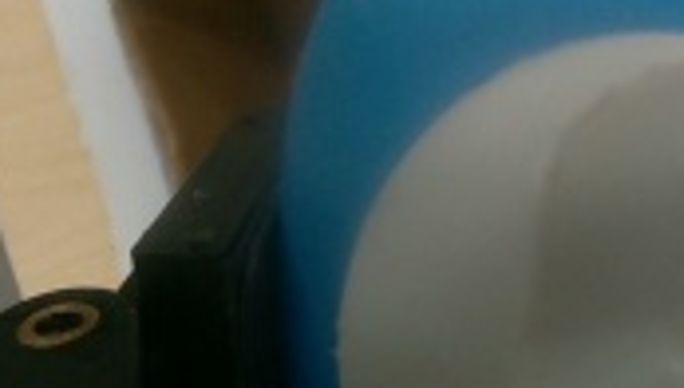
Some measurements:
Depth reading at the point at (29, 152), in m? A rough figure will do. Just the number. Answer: 0.55
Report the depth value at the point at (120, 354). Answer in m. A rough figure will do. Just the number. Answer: 0.07
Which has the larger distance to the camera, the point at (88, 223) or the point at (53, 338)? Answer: point at (88, 223)
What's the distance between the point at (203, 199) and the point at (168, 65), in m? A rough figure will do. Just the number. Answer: 0.27
